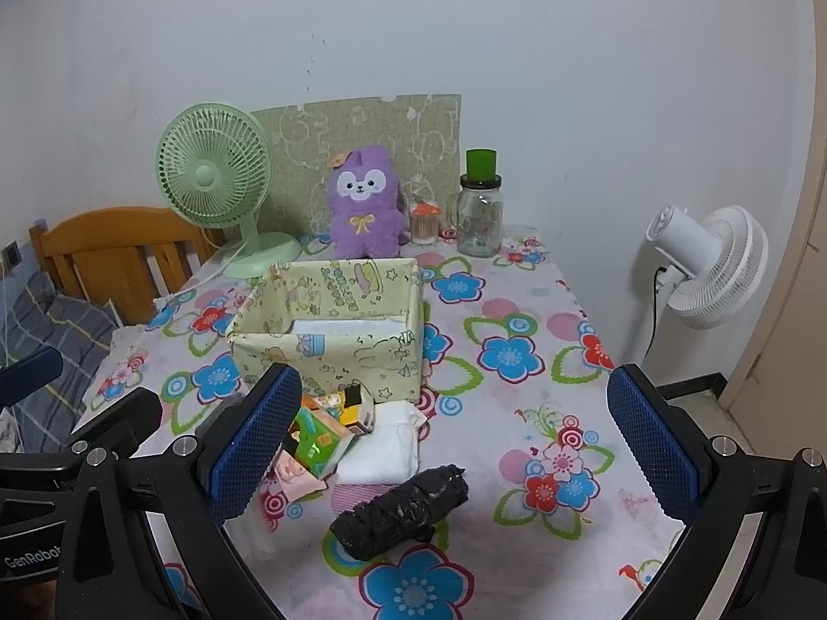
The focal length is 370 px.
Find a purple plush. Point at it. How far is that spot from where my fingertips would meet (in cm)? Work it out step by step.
Where the fingertips would meet: at (458, 363), depth: about 12.9 cm
Purple plush: at (366, 226), depth: about 63.1 cm
Forward = object depth - fingertip depth = 63.1 - 12.9 = 50.2 cm
Right of the fingertips: about -15.6 cm
Down from the fingertips: about -9.9 cm
Straight-line distance = sqrt(forward^2 + right^2 + down^2) = sqrt(50.2^2 + (-15.6)^2 + (-9.9)^2) = 53.5 cm
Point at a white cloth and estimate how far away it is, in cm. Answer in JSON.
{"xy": [383, 457], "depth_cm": 28.6}
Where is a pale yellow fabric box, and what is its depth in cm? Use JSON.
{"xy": [376, 296], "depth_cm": 46.5}
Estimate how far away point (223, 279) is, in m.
0.600
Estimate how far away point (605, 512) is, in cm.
24.5
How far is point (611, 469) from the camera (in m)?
0.284
